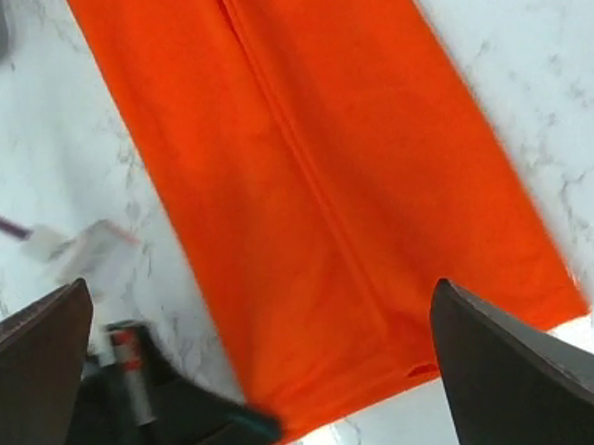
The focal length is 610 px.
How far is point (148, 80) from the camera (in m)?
0.43
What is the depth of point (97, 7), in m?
0.46
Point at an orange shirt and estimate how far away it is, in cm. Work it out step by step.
Pixel: (328, 168)
Edges: (137, 146), (420, 17)
Span in the image = sqrt((420 - 137)^2 + (146 - 17)^2) = 311 px
True span ≈ 21.0 cm
Depth = focal length * true span / span in the image = 610 * 21.0 / 311 = 41.2 cm
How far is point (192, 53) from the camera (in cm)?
42.2
